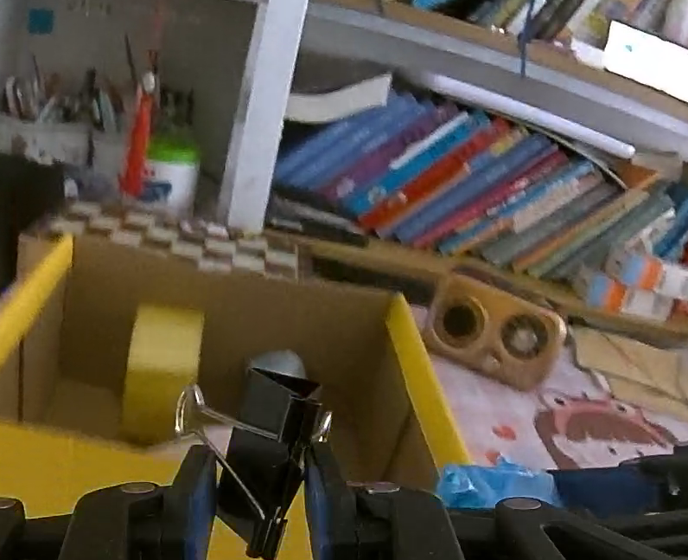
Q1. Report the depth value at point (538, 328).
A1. 60.1 centimeters

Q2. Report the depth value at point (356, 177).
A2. 78.9 centimeters

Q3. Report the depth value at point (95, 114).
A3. 81.6 centimeters

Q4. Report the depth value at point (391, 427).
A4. 39.4 centimeters

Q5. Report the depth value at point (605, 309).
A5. 81.6 centimeters

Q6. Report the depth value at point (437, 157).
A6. 78.8 centimeters

